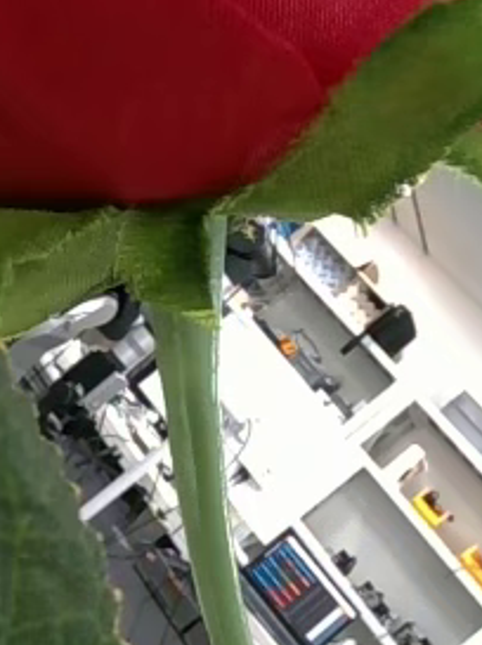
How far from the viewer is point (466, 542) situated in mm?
5414

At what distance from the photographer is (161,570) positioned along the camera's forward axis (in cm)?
487.7

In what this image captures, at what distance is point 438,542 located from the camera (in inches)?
209.79

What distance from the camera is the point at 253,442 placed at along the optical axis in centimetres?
304.6

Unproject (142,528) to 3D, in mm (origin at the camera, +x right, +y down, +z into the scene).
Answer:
(-531, 1117, 4976)

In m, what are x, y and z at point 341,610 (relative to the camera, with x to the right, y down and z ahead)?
(0.322, 0.927, 2.932)

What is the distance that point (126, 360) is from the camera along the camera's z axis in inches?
94.53

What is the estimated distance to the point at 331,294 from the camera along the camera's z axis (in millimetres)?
6204

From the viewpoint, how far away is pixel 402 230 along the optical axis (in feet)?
21.259

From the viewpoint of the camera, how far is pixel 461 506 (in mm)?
5517

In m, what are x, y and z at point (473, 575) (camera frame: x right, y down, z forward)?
(1.330, 1.450, 5.242)

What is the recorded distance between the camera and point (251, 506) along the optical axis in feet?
9.803
